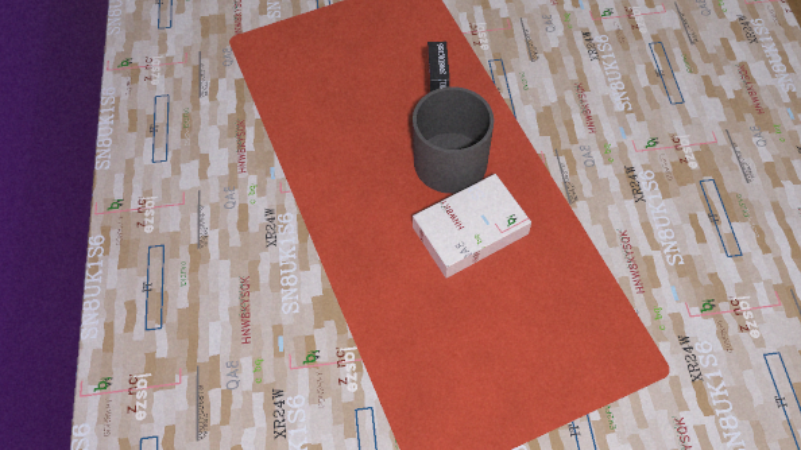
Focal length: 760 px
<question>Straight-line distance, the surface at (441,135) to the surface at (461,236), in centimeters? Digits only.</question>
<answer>13.9</answer>
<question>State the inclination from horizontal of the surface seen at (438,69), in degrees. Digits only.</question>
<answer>0</answer>
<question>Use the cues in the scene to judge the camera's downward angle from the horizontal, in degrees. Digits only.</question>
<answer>62</answer>
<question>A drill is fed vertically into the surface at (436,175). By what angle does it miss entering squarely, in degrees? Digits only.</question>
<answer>89</answer>
